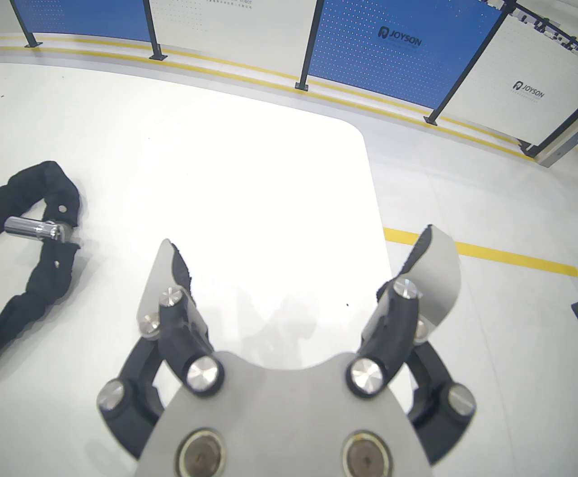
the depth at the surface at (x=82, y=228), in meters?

~0.214 meters.

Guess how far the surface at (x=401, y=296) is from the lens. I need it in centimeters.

~7.7 centimeters.

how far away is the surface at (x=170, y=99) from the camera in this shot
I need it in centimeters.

~36.2 centimeters.

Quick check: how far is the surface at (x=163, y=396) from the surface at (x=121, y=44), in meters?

~3.383 meters.

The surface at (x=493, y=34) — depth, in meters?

~1.560 meters.

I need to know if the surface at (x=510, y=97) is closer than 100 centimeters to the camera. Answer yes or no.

No.

